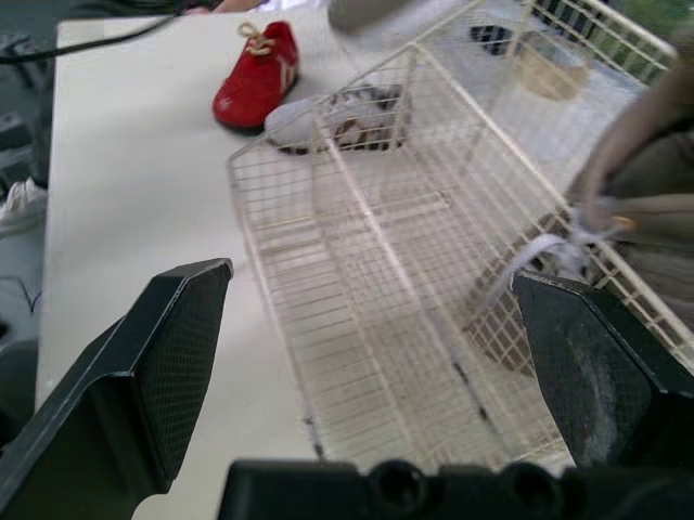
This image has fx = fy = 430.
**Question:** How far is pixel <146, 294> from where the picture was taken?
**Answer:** 7.3 cm.

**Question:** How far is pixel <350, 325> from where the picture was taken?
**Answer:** 34.8 cm.

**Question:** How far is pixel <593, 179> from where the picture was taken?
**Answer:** 17.6 cm.

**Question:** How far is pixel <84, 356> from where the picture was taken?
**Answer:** 6.1 cm.

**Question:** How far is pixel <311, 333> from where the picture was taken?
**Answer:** 34.0 cm.

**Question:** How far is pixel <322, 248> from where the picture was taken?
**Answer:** 39.4 cm.

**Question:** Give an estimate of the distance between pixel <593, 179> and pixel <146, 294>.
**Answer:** 17.8 cm.

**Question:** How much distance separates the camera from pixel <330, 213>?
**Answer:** 40.2 cm.

